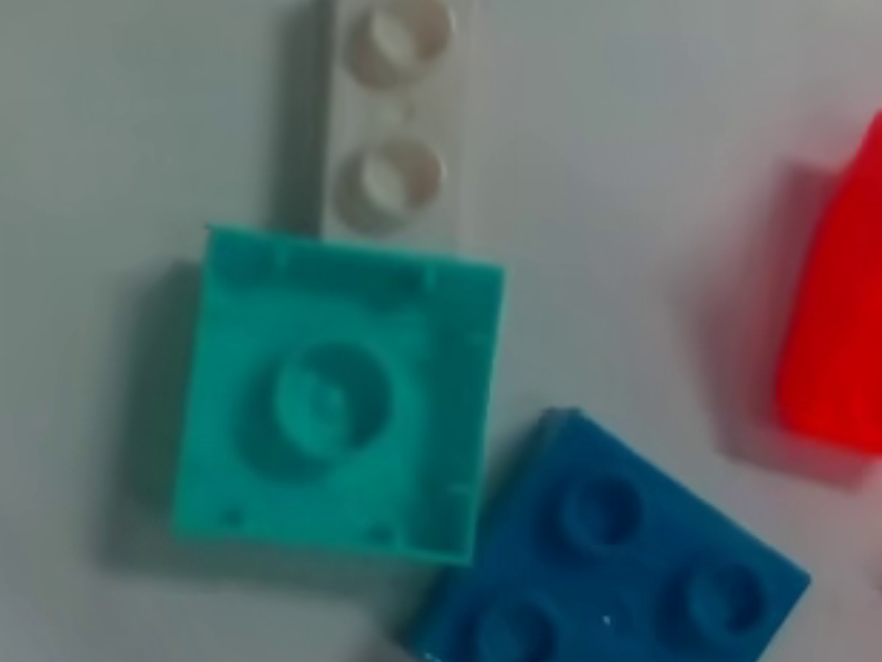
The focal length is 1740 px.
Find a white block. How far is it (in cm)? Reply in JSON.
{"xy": [402, 30], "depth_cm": 18.9}
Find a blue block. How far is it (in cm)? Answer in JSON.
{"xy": [617, 608], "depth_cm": 18.5}
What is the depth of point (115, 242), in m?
0.192
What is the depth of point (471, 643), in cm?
18.4
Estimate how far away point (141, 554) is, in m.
0.190
